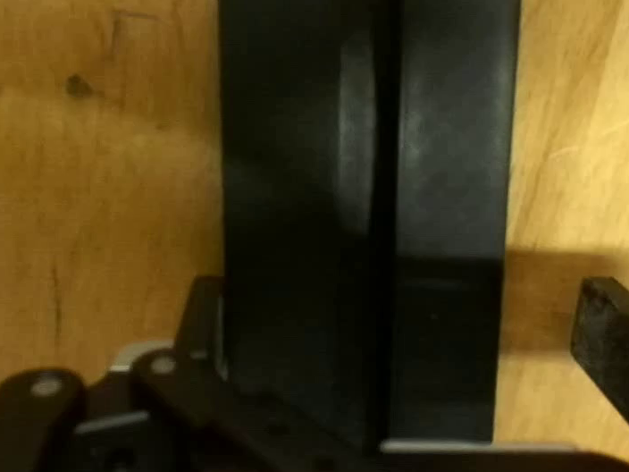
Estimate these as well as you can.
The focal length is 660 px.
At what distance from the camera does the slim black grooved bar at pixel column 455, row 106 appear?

141 mm

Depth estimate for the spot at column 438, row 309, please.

151 mm

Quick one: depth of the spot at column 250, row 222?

142 mm

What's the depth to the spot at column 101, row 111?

145 mm

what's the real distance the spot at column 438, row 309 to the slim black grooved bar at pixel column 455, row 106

46 mm

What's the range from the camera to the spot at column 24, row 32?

139 mm

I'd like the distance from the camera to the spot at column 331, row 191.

141 mm

